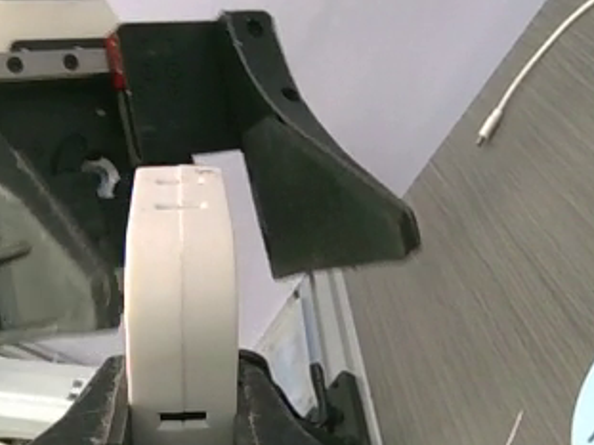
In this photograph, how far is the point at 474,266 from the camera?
1.745ft

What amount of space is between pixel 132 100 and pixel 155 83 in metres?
0.012

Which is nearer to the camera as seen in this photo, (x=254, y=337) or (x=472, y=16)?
(x=472, y=16)

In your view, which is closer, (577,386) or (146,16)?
(577,386)

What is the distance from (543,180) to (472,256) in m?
0.070

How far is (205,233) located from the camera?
11.5cm

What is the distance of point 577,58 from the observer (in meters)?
0.546

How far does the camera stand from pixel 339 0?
0.686 meters

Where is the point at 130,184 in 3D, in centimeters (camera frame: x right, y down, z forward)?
(-6.0, -1.4, 26.4)

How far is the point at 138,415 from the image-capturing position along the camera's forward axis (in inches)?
4.37

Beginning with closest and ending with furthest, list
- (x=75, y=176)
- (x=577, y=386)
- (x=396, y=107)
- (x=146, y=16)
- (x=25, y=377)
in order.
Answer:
(x=75, y=176) → (x=577, y=386) → (x=25, y=377) → (x=146, y=16) → (x=396, y=107)

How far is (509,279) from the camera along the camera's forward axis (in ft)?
1.599

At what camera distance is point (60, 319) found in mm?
179

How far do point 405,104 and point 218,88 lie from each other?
47.0cm

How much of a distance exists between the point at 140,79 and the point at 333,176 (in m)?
0.081

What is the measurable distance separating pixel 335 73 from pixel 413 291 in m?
0.234

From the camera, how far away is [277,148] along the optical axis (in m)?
0.259

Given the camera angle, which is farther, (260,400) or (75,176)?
(75,176)

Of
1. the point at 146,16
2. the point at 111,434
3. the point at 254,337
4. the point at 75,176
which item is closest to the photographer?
the point at 111,434

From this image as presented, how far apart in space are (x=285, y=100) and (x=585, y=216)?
25.4cm

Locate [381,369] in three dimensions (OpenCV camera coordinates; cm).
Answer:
(6.3, 11.3, 57.5)

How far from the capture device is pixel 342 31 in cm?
69.8

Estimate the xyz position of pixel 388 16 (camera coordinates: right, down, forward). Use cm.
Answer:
(7.8, -18.1, 69.5)
